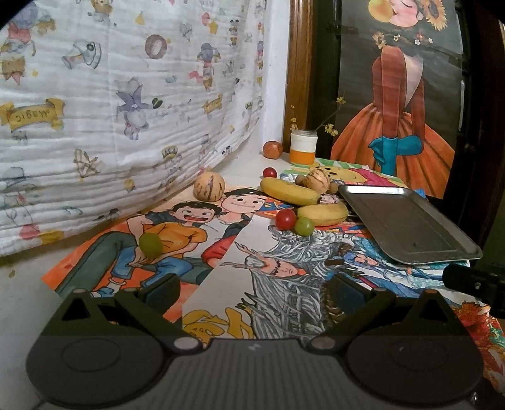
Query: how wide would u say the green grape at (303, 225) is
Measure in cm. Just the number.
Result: 2.5
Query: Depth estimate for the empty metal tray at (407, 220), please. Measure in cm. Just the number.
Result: 36.7
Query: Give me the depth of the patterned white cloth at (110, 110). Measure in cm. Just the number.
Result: 19.6
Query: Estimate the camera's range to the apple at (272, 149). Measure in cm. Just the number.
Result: 72.4
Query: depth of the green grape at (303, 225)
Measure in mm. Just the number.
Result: 298
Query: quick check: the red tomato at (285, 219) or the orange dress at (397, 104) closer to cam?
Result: red tomato
